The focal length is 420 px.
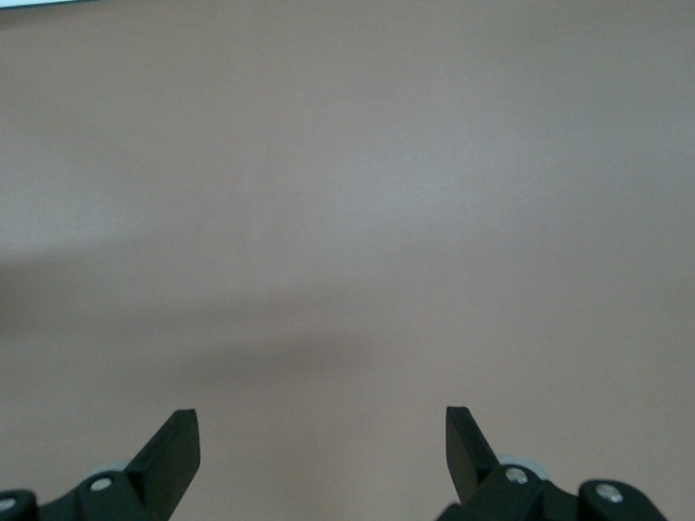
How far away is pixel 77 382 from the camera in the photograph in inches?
25.61

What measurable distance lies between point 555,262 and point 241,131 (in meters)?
0.510

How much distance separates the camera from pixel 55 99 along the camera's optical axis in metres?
0.624

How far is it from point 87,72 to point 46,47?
0.069m

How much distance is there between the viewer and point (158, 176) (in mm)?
630

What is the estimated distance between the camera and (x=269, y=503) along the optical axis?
26.07 inches

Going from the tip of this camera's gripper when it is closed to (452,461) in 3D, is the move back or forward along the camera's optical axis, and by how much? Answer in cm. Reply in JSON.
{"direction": "back", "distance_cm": 2.5}

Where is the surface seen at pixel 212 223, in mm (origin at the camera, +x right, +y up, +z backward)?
(-209, 59, -635)

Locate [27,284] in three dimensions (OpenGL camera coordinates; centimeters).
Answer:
(-49.7, -3.5, -64.1)

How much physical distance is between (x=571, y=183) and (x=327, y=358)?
0.453m

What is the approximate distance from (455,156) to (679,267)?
0.379 meters

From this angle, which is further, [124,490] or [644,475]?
[644,475]

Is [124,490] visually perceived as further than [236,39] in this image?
No

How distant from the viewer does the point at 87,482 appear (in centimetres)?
10.6

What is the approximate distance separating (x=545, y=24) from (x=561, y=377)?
0.527 metres

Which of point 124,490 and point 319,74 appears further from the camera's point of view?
point 319,74

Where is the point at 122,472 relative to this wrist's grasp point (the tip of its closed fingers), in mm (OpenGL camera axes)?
(-52, 2, 50)

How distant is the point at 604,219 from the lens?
2.055 feet

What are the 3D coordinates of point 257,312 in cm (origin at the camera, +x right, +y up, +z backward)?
(-14.2, -7.6, -64.4)

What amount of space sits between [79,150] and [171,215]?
16.9 cm

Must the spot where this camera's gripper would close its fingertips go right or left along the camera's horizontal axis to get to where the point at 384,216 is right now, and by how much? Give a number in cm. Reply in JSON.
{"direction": "right", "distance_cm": 6.3}

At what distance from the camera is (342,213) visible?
2.072 ft

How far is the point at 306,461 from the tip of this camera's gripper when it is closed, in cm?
55.9

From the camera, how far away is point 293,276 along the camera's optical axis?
640mm

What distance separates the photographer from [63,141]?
2.061ft
